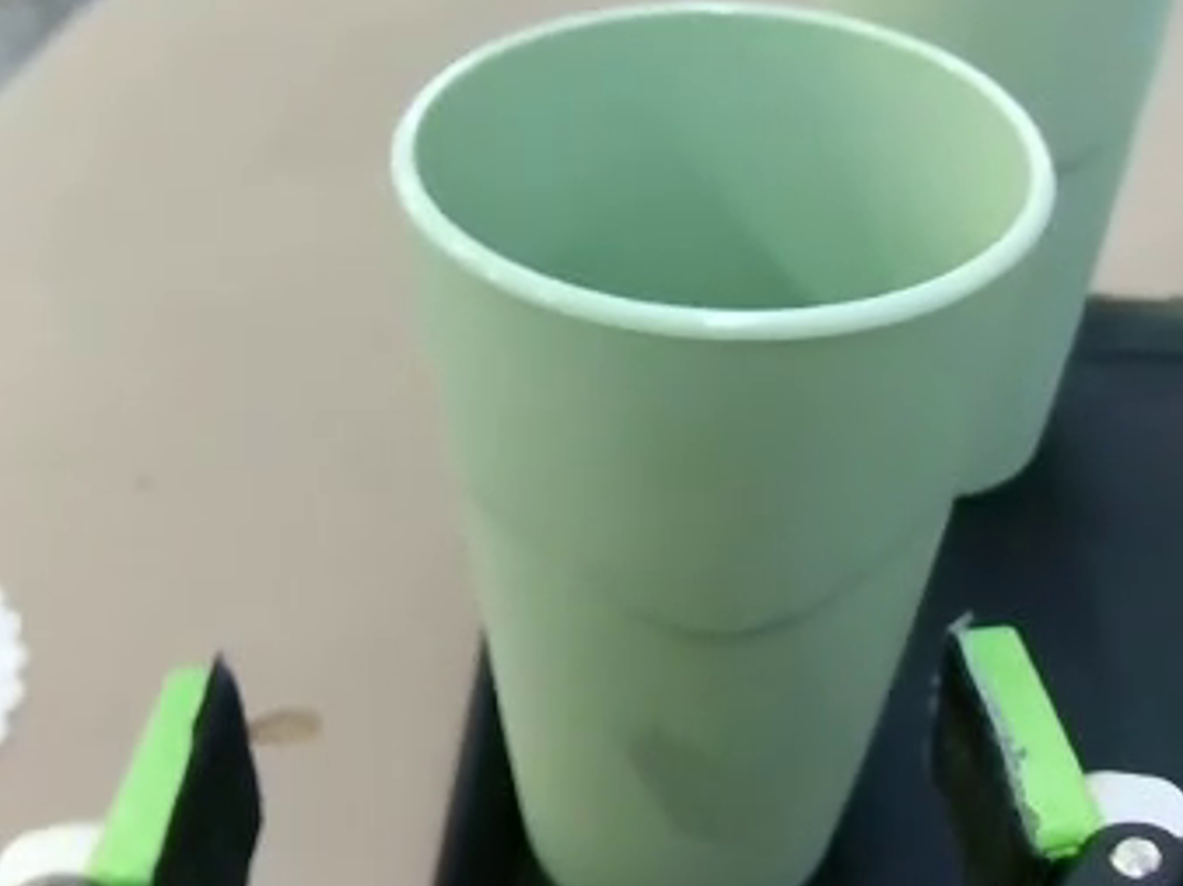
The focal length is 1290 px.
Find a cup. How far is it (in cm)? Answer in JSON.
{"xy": [719, 232], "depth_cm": 22.1}
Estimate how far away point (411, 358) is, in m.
0.393
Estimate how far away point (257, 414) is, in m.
0.374
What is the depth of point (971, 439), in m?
0.166
